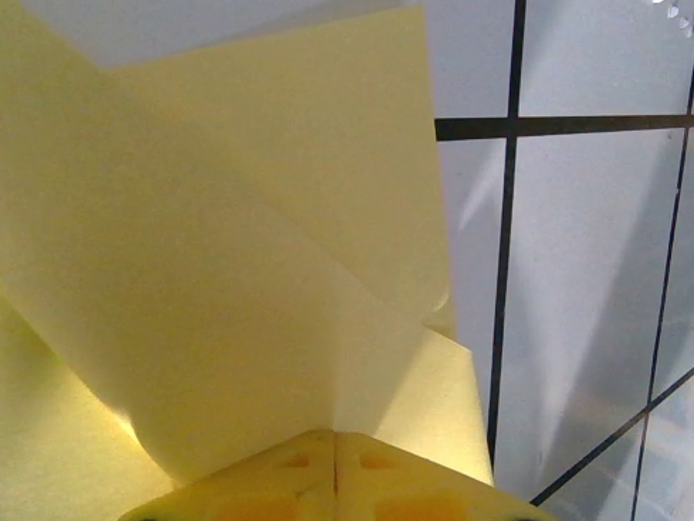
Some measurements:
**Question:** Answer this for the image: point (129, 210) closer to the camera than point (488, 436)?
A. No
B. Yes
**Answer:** B

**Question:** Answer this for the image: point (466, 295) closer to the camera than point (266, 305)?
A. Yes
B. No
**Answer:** B

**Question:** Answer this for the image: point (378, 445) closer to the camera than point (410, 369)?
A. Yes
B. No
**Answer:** A

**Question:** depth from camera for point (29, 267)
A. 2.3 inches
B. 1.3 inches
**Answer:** A

